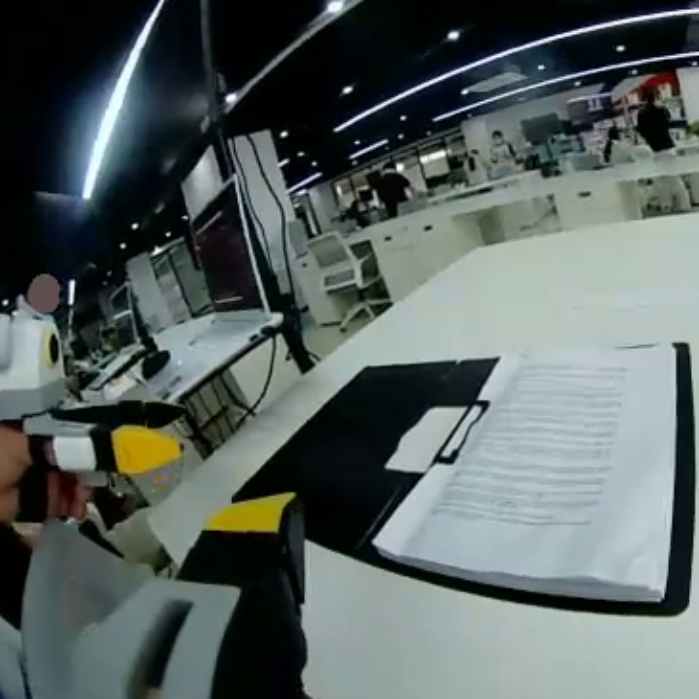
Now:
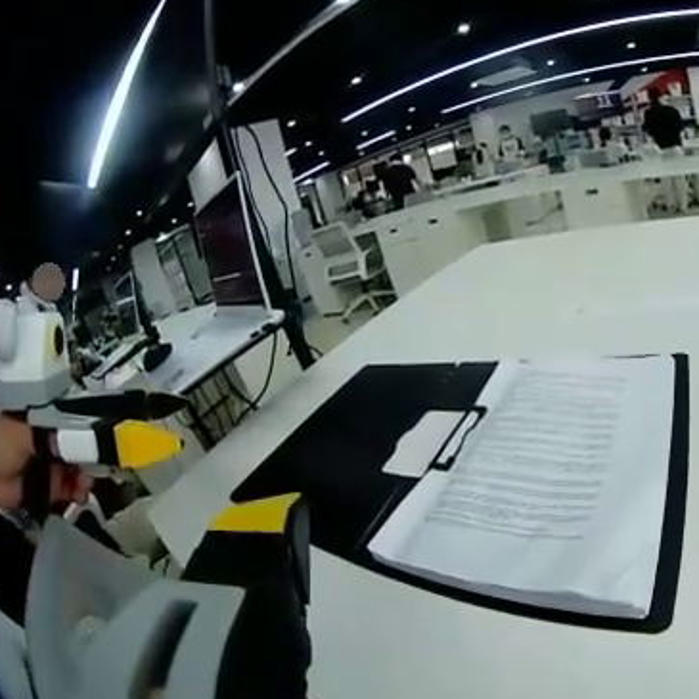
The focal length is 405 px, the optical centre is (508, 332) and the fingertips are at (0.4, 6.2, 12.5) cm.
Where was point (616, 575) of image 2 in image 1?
[628, 559]
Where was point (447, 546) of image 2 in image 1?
[454, 538]
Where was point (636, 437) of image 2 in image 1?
[640, 424]
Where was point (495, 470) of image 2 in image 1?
[500, 460]
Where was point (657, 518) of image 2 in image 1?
[667, 501]
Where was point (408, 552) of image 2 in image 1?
[416, 546]
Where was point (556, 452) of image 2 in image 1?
[561, 441]
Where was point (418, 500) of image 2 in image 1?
[423, 494]
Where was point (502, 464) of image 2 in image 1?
[507, 454]
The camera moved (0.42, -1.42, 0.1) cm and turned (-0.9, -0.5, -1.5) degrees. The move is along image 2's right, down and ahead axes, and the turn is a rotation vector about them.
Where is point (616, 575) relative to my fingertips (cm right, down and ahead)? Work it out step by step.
Same point in image 1: (628, 559)
Lens distortion: too large to triangulate
Estimated depth ≈ 21.2 cm
Right of the camera ≈ 6.7 cm
Down from the camera ≈ 15.0 cm
Offset = (right, down, depth) - fingertips = (6.7, 15.0, 21.2) - (0.4, 6.2, 12.5) = (6.3, 8.8, 8.7) cm
Between the fingers? no
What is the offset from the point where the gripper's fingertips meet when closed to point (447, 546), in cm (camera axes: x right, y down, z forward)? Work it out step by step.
Same point in image 1: (454, 538)
Lens distortion: too large to triangulate
Estimated depth ≈ 26.8 cm
Right of the camera ≈ -4.5 cm
Down from the camera ≈ 15.9 cm
Offset = (right, down, depth) - fingertips = (-4.5, 15.9, 26.8) - (0.4, 6.2, 12.5) = (-4.9, 9.7, 14.3) cm
Between the fingers? no
